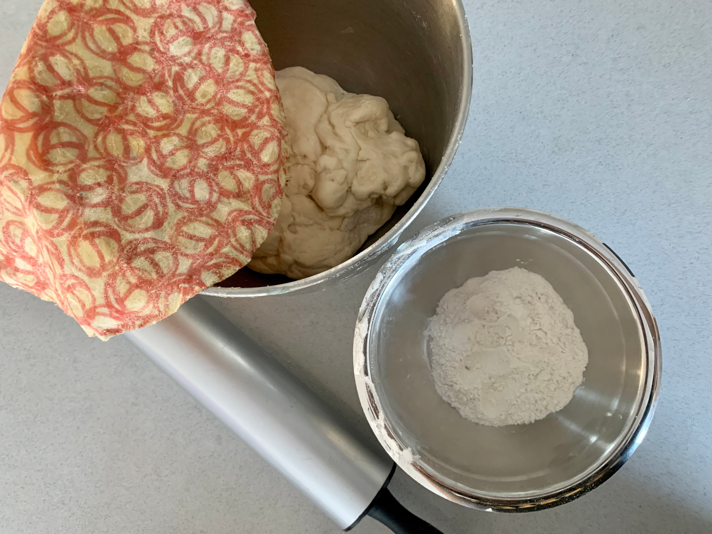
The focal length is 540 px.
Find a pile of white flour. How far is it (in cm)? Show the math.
Pixel: (506, 348)
Edge pixels: (448, 292), (564, 405)
Size in pixels = sqrt((564 - 448)^2 + (405 - 292)^2) = 162 px
Real size: about 11.1 cm
Depth = focal length * real size / size in pixels = 540 * 11.1 / 162 = 37.0 cm
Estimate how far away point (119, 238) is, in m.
0.245
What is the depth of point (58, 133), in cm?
24.1
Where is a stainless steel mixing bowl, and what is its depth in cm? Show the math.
Pixel: (525, 447)
Edge pixels: (369, 289), (644, 434)
Size in pixels = sqrt((644 - 369)^2 + (434 - 289)^2) = 311 px
Real size: about 21.4 cm
Depth = focal length * real size / size in pixels = 540 * 21.4 / 311 = 37.2 cm
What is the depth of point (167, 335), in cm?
39.6
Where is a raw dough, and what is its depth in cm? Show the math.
Pixel: (335, 175)
Edge pixels: (311, 275), (355, 95)
Size in pixels = sqrt((355 - 311)^2 + (275 - 95)^2) = 185 px
Real size: about 11.8 cm
Depth = focal length * real size / size in pixels = 540 * 11.8 / 185 = 34.4 cm
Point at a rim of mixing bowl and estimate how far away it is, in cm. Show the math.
Pixel: (413, 459)
Edge pixels: (372, 284), (641, 438)
Size in pixels = sqrt((641 - 372)^2 + (438 - 284)^2) = 310 px
Real size: about 19.8 cm
Depth = focal length * real size / size in pixels = 540 * 19.8 / 310 = 34.5 cm
